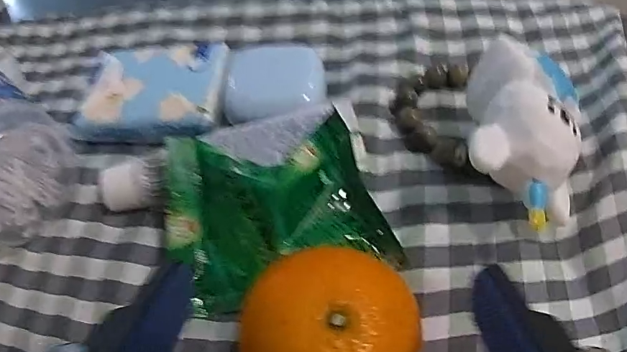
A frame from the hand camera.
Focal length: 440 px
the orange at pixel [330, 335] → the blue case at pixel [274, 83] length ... 0.126m
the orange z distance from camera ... 0.109m
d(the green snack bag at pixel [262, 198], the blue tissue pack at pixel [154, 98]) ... 0.083m
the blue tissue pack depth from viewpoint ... 0.197m
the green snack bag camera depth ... 0.156m
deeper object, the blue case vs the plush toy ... The blue case
